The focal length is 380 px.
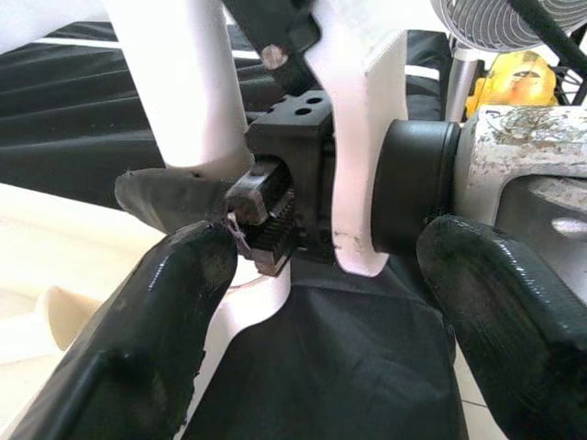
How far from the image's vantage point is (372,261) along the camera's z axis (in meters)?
0.117

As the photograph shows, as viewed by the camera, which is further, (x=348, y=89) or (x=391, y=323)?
(x=391, y=323)

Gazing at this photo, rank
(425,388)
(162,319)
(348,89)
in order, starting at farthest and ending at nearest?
(425,388) → (348,89) → (162,319)

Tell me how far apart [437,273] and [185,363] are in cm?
6.1

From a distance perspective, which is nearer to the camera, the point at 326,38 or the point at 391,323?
the point at 326,38

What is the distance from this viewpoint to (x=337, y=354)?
229mm

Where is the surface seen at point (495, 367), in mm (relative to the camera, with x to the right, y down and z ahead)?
(38, 28, 68)

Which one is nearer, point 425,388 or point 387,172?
point 387,172

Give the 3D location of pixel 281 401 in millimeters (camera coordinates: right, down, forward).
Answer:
(-7, 104, 209)

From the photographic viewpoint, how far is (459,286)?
8.0 cm

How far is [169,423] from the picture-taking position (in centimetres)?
6.4

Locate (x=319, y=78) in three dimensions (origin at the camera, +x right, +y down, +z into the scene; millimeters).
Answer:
(6, -34, 87)

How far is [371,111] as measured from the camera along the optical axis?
93 mm

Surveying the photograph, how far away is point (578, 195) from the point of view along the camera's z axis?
82mm

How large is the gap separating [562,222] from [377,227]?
0.045 m

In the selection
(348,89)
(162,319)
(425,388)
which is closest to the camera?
(162,319)

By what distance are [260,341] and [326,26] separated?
0.201 meters

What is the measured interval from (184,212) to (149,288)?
73 mm

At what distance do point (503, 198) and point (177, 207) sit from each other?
0.349 ft

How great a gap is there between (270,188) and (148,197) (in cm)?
6.3

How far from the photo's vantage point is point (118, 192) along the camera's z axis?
160 millimetres

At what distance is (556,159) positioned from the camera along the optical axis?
8.4 centimetres

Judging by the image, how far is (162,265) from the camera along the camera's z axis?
7.1 cm
